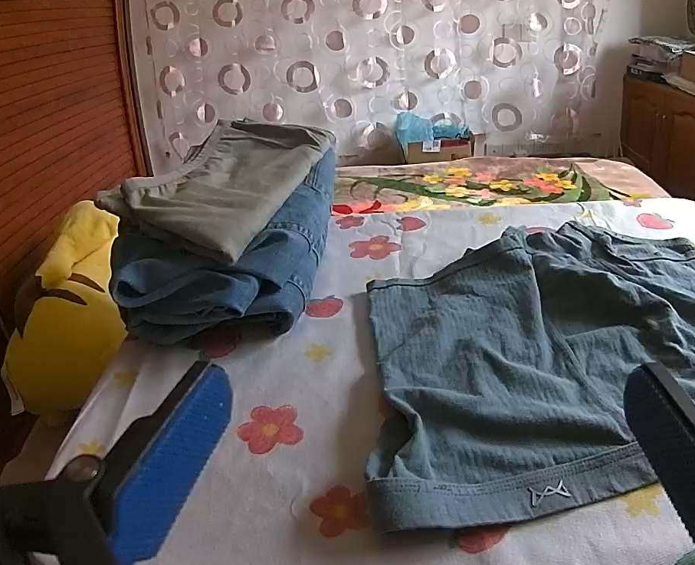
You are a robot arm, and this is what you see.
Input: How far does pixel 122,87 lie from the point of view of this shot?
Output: 111.2 cm
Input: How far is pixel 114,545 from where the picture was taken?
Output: 6.2 cm
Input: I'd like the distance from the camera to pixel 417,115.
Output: 207.5 cm
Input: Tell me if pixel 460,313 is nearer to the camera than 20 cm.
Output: no
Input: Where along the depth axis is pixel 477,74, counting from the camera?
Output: 195.8 cm
